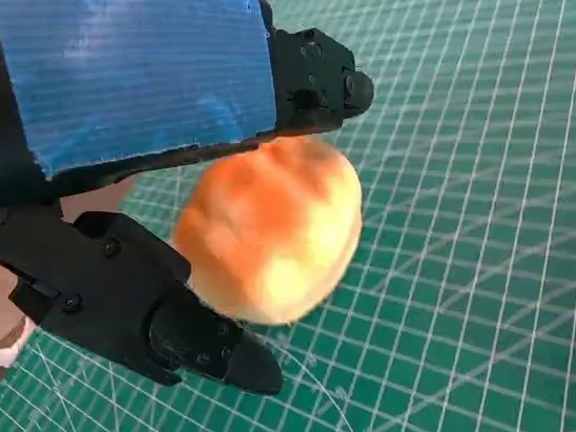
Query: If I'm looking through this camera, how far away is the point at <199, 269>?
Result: 146mm
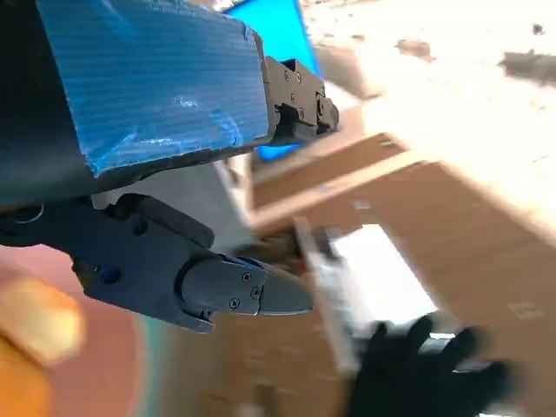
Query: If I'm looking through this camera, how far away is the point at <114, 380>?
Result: 305mm
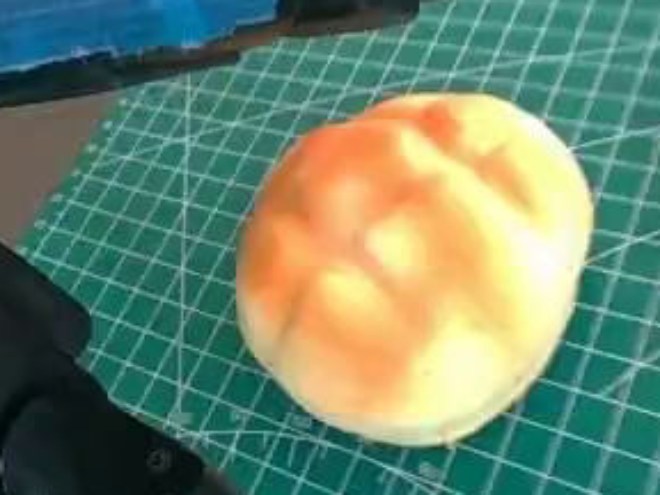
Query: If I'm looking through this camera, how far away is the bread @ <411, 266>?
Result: 169mm
